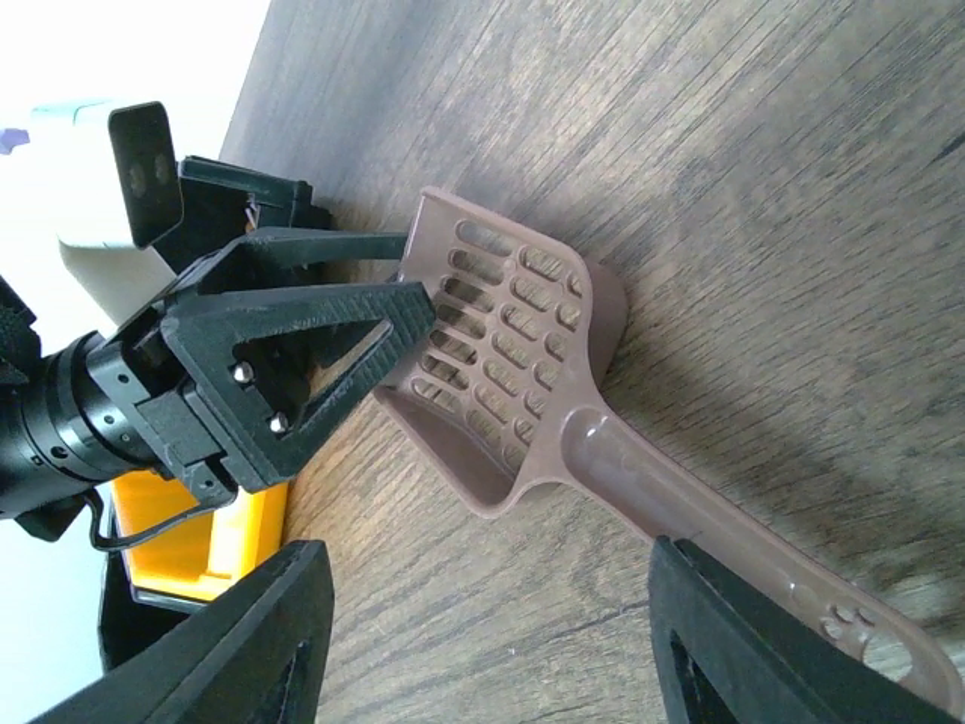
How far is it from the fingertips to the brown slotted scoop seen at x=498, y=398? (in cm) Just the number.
12
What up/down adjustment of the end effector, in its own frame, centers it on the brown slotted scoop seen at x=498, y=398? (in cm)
3 down
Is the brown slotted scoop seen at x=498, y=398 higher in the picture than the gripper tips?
yes
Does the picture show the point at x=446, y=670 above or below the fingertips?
below
